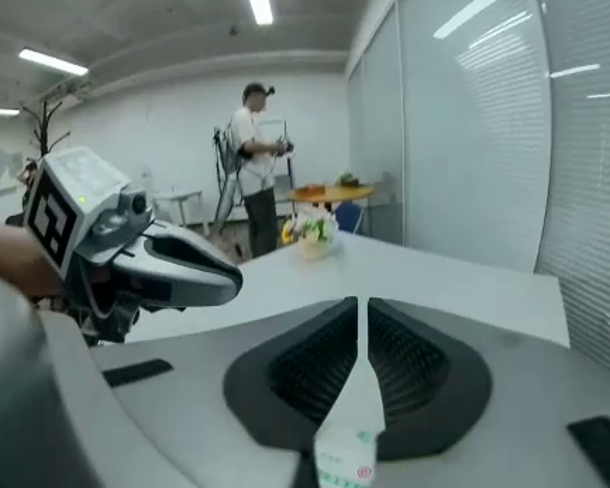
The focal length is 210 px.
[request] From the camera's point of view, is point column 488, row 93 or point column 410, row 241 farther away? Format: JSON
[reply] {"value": "point column 410, row 241"}
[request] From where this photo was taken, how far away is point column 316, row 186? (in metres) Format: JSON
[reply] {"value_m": 2.34}
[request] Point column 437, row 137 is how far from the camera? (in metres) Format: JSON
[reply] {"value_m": 0.94}
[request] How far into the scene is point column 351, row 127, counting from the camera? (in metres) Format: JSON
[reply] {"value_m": 3.14}
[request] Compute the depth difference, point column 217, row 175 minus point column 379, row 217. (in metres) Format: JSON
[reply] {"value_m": 1.44}
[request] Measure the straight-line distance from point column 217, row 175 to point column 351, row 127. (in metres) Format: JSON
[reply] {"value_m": 2.52}
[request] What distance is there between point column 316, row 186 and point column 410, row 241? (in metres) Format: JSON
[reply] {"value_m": 1.23}
